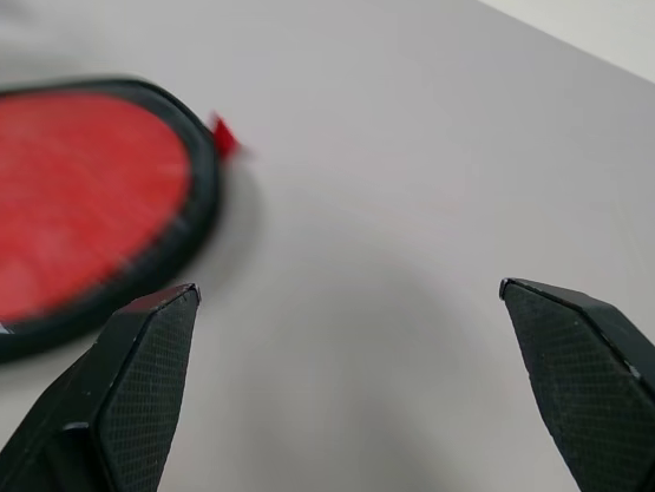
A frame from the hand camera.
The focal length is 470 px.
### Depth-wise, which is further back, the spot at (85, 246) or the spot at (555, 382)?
spot at (85, 246)

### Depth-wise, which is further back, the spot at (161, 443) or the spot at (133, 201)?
spot at (133, 201)

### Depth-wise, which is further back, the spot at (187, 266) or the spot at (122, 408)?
spot at (187, 266)

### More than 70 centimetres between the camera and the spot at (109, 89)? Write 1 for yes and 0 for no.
0

